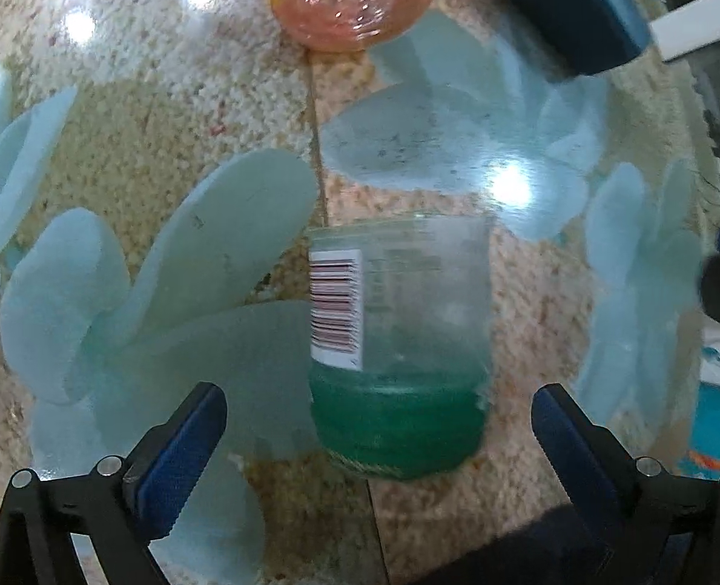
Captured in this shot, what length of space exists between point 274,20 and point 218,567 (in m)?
0.275

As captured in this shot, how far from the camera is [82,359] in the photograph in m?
0.128

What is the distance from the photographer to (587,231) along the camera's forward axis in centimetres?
18.4

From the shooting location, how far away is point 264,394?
149mm

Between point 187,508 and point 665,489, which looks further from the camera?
point 187,508

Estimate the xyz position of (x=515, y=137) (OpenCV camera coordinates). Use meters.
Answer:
(0.080, -0.080, 0.169)

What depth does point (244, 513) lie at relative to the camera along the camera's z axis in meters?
0.150

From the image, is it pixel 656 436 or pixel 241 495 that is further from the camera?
pixel 656 436

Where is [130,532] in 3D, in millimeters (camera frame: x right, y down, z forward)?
(-43, 44, 48)

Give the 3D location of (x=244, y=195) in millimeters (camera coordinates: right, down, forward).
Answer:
(-47, -39, 141)

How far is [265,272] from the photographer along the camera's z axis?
0.478 feet

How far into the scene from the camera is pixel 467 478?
0.175m

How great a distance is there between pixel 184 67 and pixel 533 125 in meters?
0.178

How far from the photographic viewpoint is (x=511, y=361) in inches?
6.93

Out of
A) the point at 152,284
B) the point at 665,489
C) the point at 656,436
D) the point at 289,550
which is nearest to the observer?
the point at 665,489

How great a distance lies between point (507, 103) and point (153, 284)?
0.626 feet

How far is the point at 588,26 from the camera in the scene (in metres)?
0.137

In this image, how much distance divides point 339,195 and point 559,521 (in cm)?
25.1

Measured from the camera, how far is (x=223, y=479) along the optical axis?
14.7 cm

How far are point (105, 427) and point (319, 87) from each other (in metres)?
0.180

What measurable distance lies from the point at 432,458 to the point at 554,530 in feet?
0.616

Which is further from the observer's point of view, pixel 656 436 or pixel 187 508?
pixel 656 436

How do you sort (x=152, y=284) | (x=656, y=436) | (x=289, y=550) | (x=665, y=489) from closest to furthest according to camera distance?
1. (x=665, y=489)
2. (x=152, y=284)
3. (x=289, y=550)
4. (x=656, y=436)
